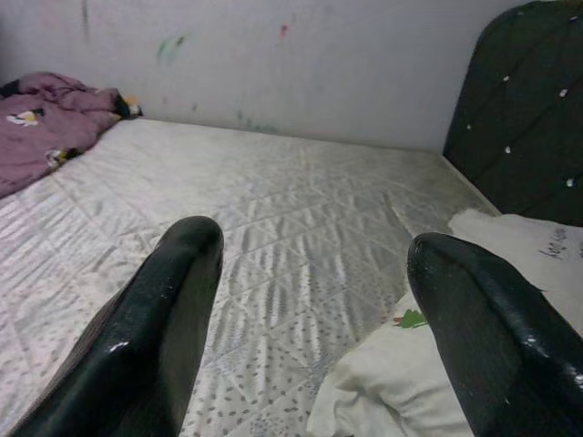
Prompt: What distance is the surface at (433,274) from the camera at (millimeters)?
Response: I'd estimate 93 millimeters.

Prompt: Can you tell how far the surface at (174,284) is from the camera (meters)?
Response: About 0.07 meters.

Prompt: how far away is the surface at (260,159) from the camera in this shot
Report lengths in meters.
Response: Approximately 1.25 meters.

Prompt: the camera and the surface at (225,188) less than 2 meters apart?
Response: Yes.

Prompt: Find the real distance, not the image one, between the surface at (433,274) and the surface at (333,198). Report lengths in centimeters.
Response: It's about 97 centimeters.

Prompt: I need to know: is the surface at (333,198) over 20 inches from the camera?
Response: Yes.

